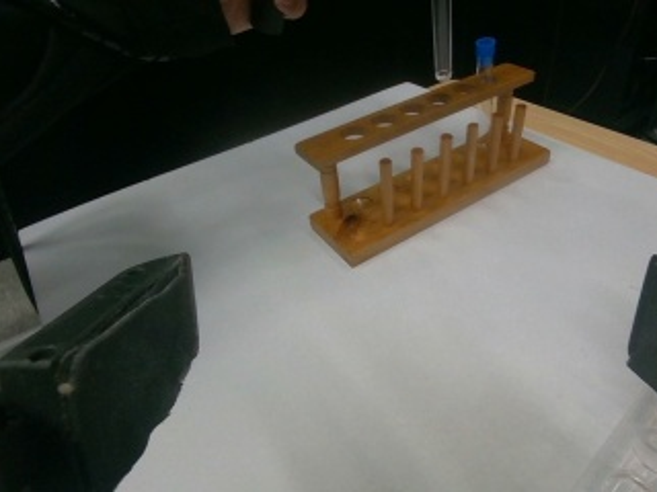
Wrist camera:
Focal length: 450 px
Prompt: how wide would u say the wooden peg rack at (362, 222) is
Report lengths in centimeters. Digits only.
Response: 10.5

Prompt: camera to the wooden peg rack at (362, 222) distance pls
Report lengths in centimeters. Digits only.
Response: 37.5

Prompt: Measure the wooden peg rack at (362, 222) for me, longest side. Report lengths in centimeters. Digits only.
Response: 19.2

